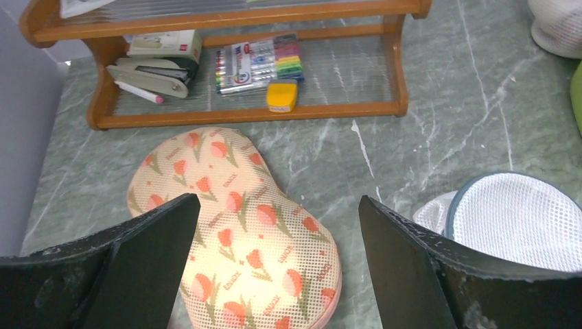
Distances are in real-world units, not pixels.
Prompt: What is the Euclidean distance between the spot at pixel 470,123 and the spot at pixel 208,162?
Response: 37.8 centimetres.

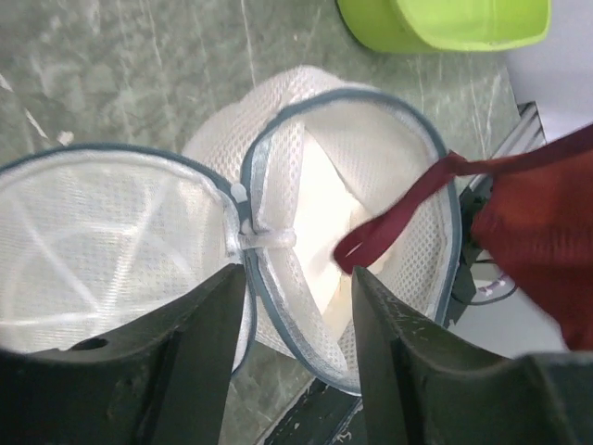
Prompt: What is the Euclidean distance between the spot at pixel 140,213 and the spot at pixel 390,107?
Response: 13.5 centimetres.

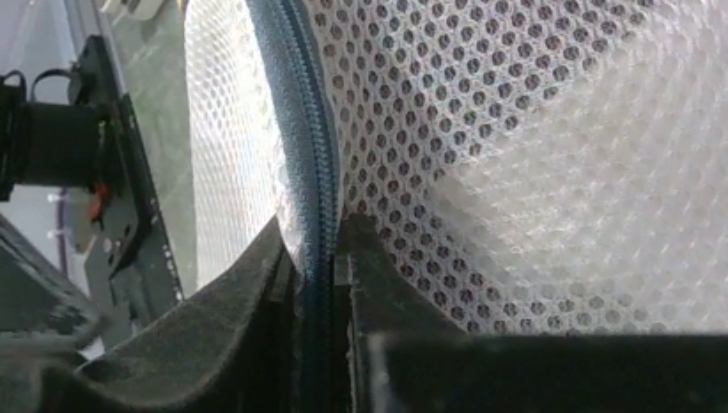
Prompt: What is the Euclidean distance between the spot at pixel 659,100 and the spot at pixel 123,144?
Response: 47.4 centimetres.

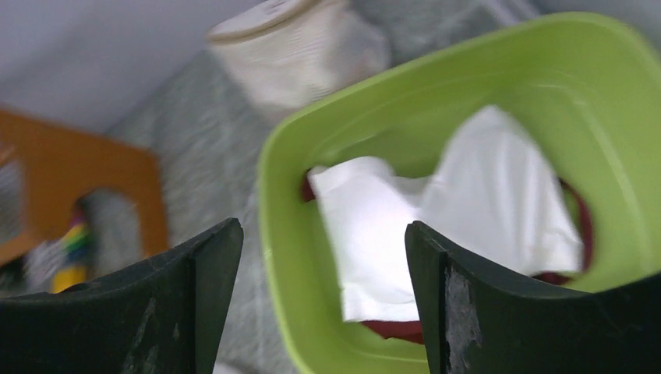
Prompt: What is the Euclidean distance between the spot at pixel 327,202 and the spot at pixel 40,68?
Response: 45.5 centimetres.

